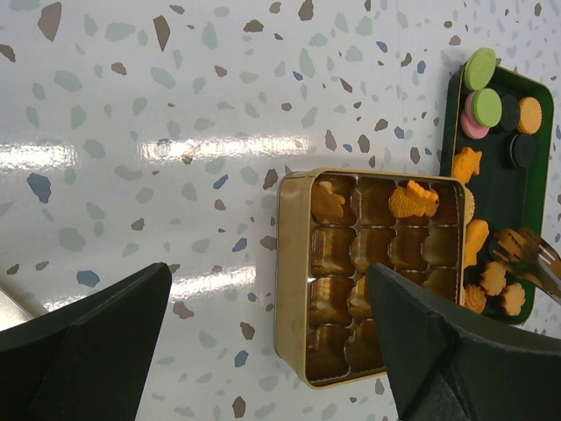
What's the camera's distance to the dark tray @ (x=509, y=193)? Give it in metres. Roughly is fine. 0.45
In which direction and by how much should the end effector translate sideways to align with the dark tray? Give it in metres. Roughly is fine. right by 0.31
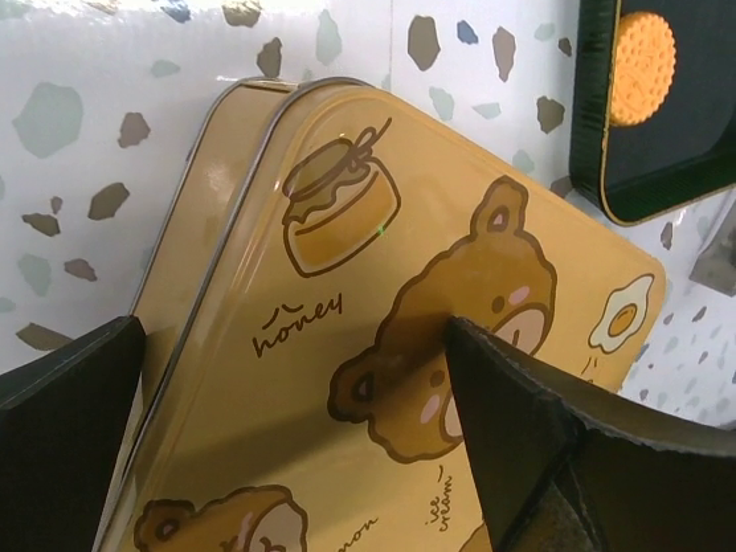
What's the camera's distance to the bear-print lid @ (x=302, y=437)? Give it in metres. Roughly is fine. 0.13
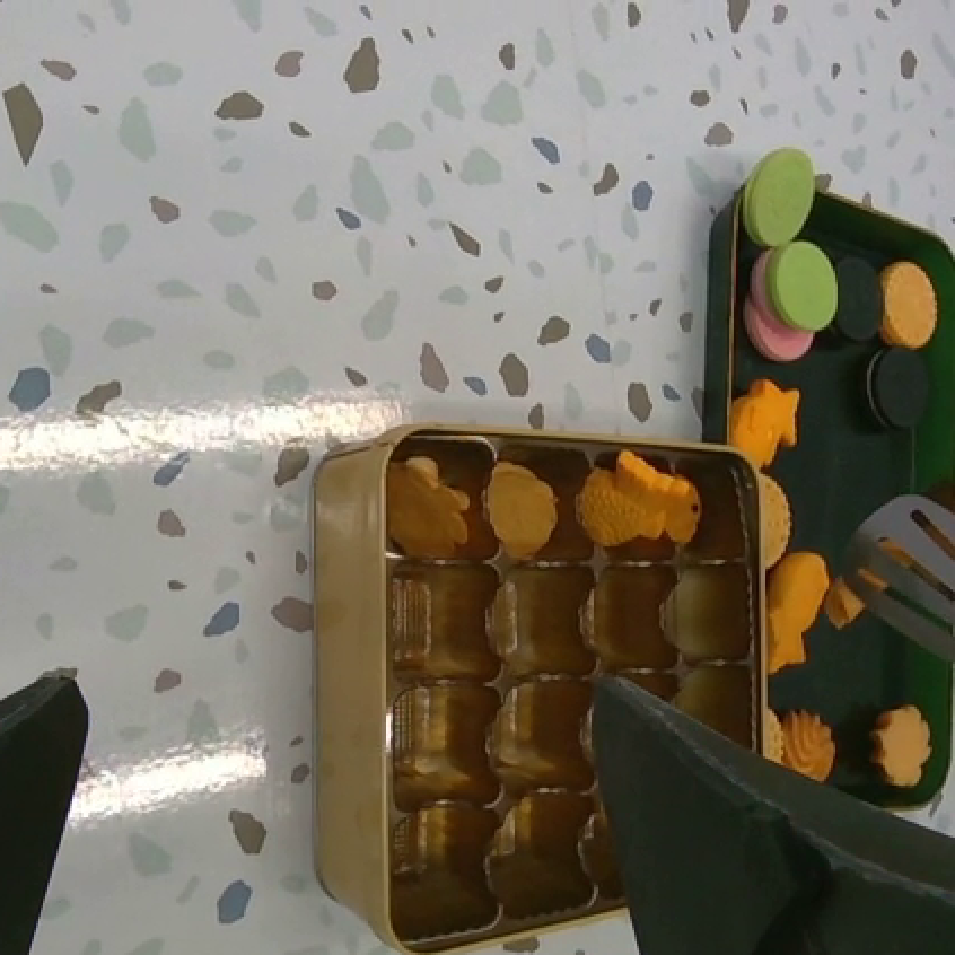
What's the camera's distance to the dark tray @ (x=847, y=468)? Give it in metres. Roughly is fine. 0.48
